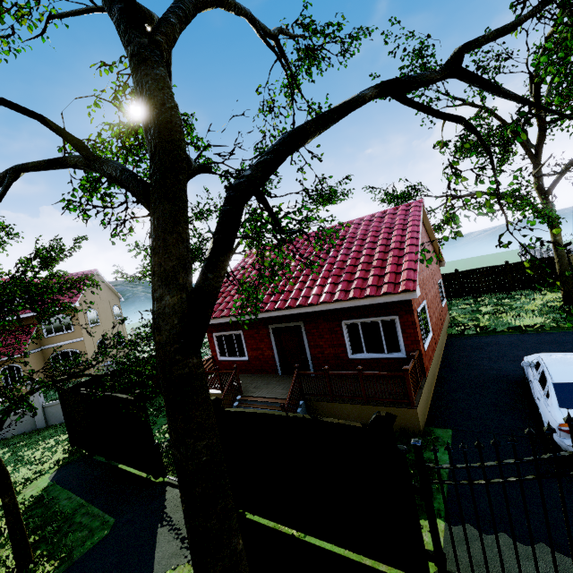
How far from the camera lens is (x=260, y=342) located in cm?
1281

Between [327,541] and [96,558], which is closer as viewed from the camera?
[327,541]

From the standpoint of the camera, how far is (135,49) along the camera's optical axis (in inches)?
124

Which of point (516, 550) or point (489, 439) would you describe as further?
point (489, 439)

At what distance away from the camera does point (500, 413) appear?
25.7 ft

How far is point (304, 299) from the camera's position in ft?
35.4

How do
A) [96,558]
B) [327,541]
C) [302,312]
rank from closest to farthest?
[327,541] → [96,558] → [302,312]

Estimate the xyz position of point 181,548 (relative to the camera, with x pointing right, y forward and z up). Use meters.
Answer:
(-2.17, 5.90, -5.40)

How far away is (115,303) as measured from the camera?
32906mm

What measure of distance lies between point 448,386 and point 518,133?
14.0 meters

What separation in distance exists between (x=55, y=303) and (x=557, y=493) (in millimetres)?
10345

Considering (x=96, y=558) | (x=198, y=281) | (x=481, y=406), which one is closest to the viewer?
(x=198, y=281)

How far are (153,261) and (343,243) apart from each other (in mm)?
10944

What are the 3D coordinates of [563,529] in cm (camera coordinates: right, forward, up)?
(448, 463, -393)

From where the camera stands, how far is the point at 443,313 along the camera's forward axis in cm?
1542

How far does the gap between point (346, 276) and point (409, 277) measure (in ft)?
7.84

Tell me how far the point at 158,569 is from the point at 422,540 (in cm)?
496

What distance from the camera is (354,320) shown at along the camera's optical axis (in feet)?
33.7

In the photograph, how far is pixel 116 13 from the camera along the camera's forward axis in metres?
3.52

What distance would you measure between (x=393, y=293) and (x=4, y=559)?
11798 millimetres

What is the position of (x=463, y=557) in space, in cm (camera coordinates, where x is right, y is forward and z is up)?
(283, 459, -434)

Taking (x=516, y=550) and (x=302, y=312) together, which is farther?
(x=302, y=312)

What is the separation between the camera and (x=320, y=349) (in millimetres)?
11195
